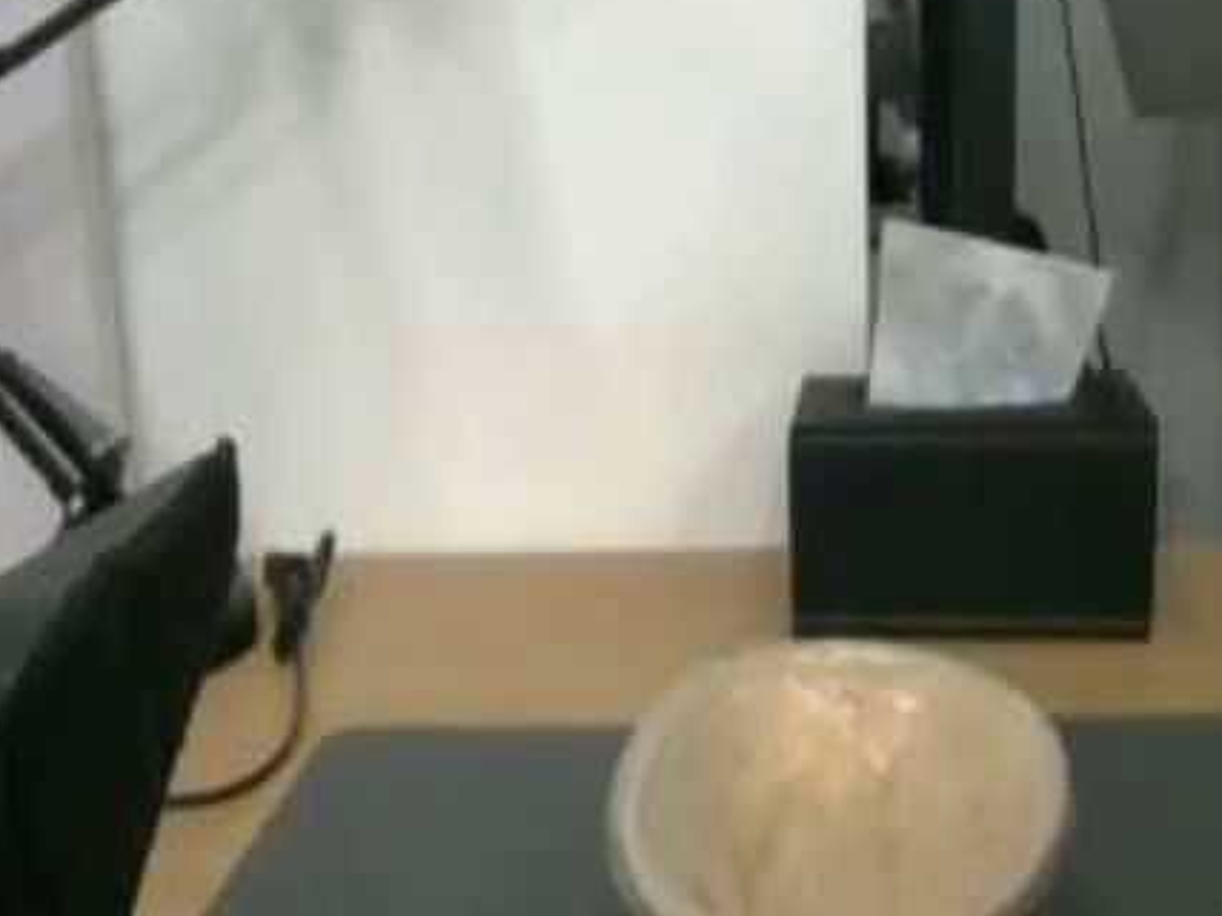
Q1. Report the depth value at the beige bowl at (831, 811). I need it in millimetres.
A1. ~532 mm

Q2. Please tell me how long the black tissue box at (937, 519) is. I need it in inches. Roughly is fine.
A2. ~8 in

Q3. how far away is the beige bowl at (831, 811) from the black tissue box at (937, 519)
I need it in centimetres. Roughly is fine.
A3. ~26 cm

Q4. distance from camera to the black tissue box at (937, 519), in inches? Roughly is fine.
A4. ~30 in

